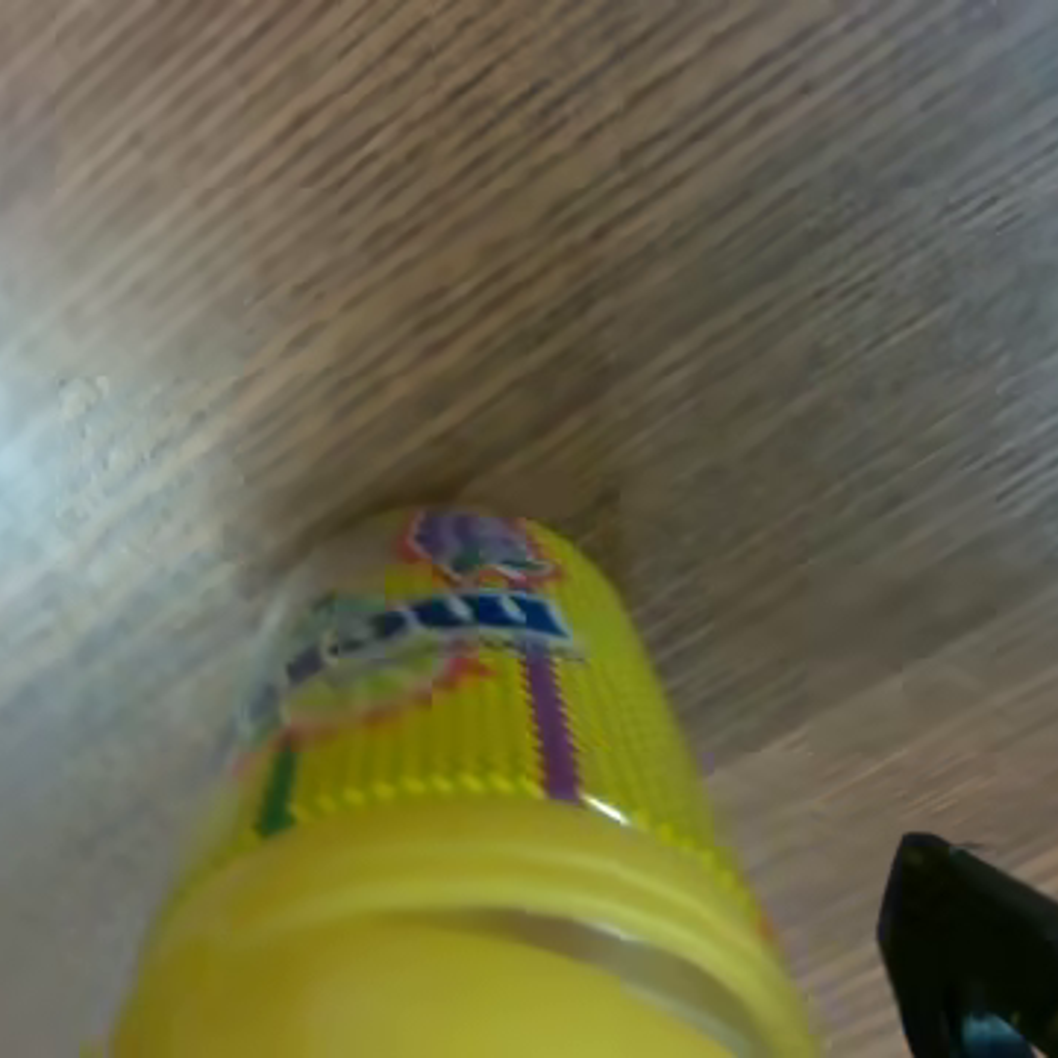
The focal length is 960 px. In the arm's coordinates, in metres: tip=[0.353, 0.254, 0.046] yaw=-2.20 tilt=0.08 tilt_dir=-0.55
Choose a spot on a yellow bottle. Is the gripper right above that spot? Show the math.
Yellow bottle: pixel (454, 747)
Spot straight below the gripper: (426, 626)
Error right in the image ≈ 0.004 m
Error up in the image ≈ 0.019 m (as if seen from straight overhead; perspective puts the point's pixel below the landing spot)
Image right, in the arm's axes = (cos(yaw), sin(yaw)) = (cos(-2.20), sin(-2.20)) = (-0.589, -0.808)
Image up, in the arm's axes = (-sin(yaw), cos(yaw)) = (0.808, -0.589)
Move = error right * image right + error up * image up = 0.004 * (-0.589, -0.808) + 0.019 * (0.808, -0.589) = (0.013, -0.014) m
Target = tip + move = (0.353, 0.254) + (0.013, -0.014) = (0.366, 0.240) m
Distance to move = sqrt(0.013^2 + (-0.014)^2) = 0.019 m
Lined up (within 0.02 m)? 0.019 < 0.02, so yes
